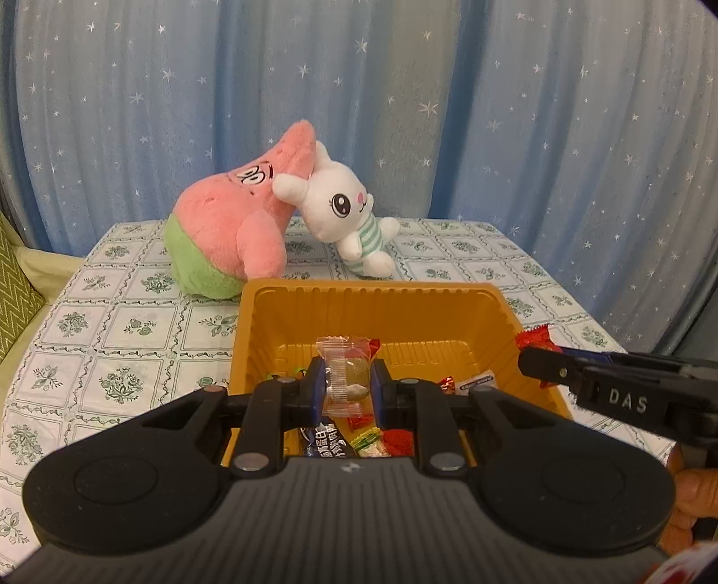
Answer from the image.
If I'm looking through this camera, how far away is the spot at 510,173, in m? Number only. 0.658
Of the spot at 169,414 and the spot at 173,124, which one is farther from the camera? spot at 173,124
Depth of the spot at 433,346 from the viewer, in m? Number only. 0.359
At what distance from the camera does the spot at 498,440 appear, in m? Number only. 0.066
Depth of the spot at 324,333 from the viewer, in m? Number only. 0.337
